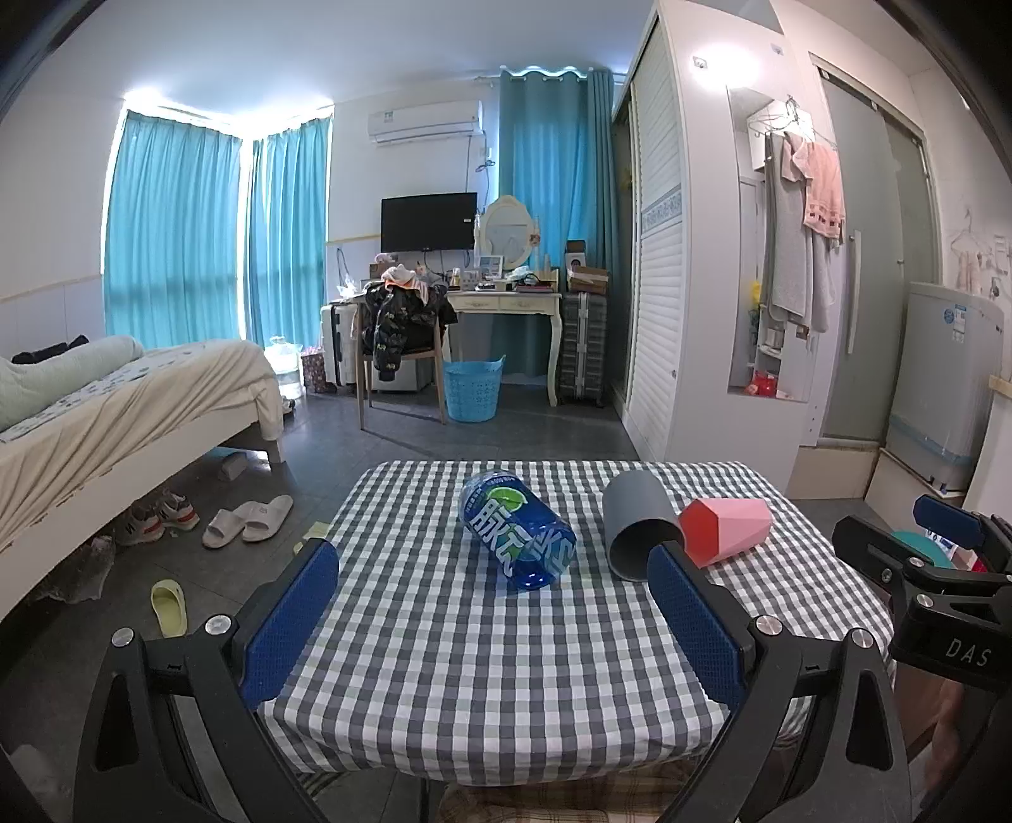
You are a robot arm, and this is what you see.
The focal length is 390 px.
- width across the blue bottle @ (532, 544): 6.1 centimeters
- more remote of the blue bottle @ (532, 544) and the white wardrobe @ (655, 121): The white wardrobe
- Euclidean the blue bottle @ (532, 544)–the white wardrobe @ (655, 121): 186.2 centimeters
